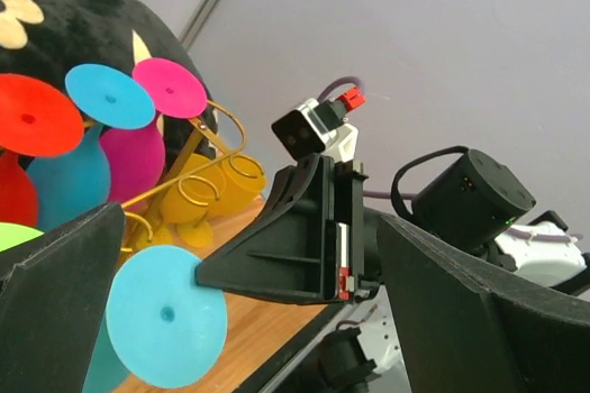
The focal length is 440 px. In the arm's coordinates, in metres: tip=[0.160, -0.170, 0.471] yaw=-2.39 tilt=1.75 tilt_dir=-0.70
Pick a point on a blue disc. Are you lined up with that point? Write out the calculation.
Blue disc: at (165, 316)
Going straight down, the gripper lands at: (123, 357)
Error right in the picture ≈ 0.018 m
Error up in the picture ≈ 0.031 m
Picture right, in the arm's axes = (cos(yaw), sin(yaw)) = (cos(-2.39), sin(-2.39)) = (-0.731, -0.683)
Picture up, in the arm's axes = (-sin(yaw), cos(yaw)) = (0.683, -0.731)
Move = error right * picture right + error up * picture up = 0.018 * (-0.731, -0.683) + 0.031 * (0.683, -0.731) = (0.008, -0.035) m
New position = tip + move = (0.160, -0.170) + (0.008, -0.035) = (0.168, -0.205) m
Length of the move = sqrt(0.008^2 + (-0.035)^2) = 0.036 m
Lined up (within 0.02 m)? 0.036 >= 0.02, so no
